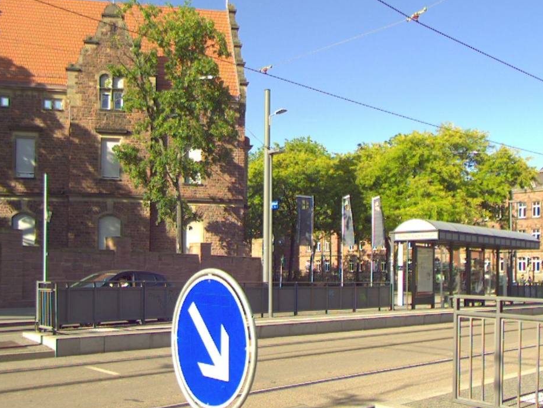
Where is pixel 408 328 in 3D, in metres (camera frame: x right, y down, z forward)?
(3.59, 3.17, 15.39)

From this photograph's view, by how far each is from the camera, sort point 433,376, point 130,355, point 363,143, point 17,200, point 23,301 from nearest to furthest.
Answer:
point 433,376, point 130,355, point 23,301, point 17,200, point 363,143

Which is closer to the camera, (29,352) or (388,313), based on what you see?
(29,352)

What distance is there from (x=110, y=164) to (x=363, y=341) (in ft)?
89.8

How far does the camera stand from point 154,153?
3080cm

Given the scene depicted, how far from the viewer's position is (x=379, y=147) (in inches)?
2160

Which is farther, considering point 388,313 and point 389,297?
point 389,297

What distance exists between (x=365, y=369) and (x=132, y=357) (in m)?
3.86

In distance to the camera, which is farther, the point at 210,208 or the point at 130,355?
the point at 210,208

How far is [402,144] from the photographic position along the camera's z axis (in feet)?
150

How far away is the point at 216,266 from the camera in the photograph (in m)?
28.1

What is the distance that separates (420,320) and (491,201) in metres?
33.5

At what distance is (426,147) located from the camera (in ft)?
151

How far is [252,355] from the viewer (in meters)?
10.1

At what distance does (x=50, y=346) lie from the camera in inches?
382

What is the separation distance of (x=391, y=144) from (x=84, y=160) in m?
24.1

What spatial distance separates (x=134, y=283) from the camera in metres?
15.3

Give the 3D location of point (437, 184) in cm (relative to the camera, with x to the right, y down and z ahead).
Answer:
(1271, -137, 4638)

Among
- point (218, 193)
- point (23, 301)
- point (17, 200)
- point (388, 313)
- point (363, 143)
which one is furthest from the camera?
point (363, 143)

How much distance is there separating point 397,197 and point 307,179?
9.71 meters

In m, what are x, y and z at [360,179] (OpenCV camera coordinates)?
(7.09, -1.88, 48.27)

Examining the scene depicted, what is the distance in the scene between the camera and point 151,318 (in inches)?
551

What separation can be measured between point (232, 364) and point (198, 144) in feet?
82.0
